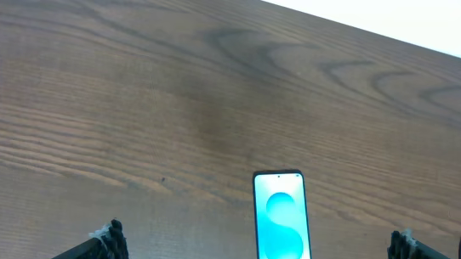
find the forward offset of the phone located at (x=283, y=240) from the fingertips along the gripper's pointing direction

Roughly 21.8 centimeters.

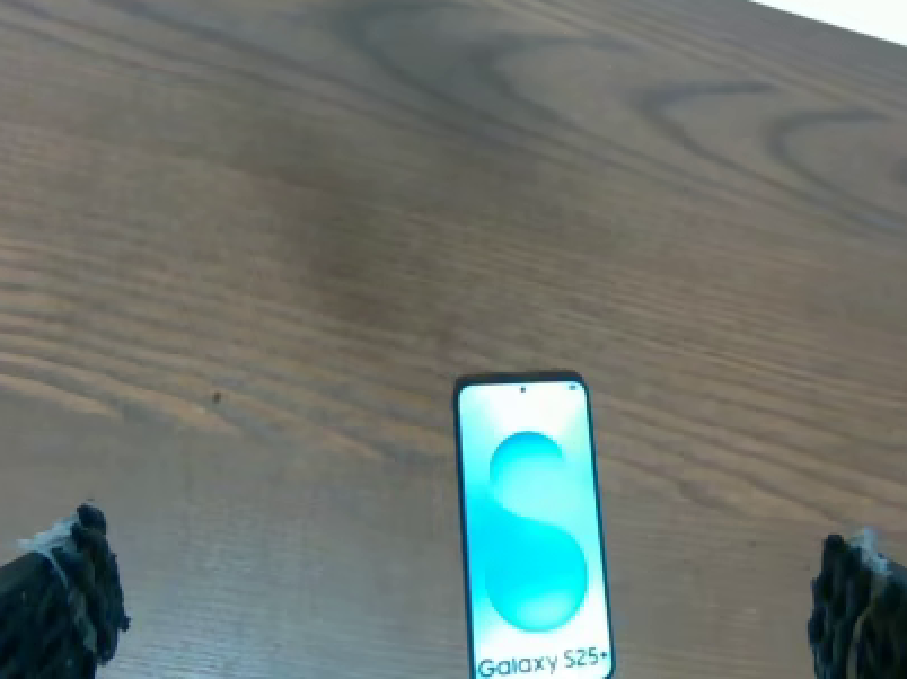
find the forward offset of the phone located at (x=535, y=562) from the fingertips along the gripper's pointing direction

Roughly 21.7 centimeters.

